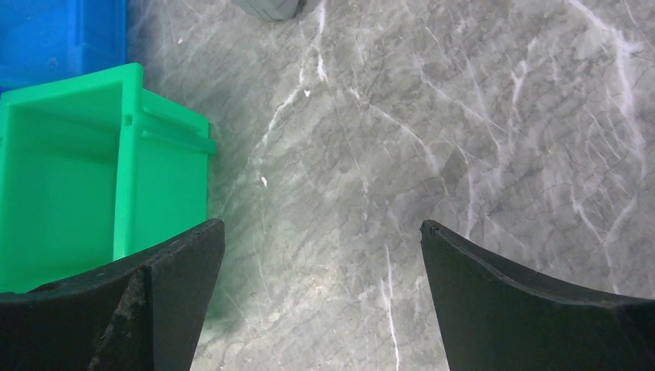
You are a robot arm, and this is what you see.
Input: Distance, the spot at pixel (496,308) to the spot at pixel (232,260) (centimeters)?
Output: 20.5 cm
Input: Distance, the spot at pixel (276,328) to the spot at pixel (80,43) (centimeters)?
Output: 25.3 cm
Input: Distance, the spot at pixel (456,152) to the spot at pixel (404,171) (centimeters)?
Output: 3.4 cm
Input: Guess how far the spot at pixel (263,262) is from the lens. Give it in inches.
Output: 9.4 in
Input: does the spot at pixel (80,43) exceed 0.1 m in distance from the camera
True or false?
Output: true
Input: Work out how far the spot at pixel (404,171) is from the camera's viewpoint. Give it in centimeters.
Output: 21.8 cm
